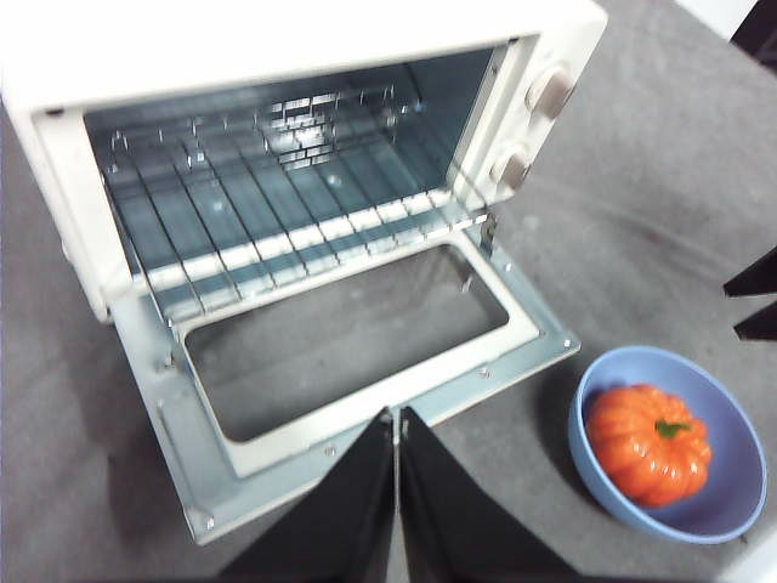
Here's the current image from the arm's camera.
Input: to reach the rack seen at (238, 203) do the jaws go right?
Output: no
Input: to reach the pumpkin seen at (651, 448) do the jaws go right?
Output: yes
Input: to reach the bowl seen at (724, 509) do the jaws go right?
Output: yes
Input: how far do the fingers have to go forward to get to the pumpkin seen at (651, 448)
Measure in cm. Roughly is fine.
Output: 20 cm more.
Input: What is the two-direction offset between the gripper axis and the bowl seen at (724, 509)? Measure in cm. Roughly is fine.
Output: Move 22 cm right and 20 cm down.
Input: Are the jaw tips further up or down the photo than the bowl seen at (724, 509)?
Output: In the photo, the jaw tips appear further up.
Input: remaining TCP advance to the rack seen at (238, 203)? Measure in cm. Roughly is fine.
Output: About 35 cm along the axis.
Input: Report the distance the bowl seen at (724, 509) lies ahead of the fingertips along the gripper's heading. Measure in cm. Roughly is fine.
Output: Roughly 19 cm.
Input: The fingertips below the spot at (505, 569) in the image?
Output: No.
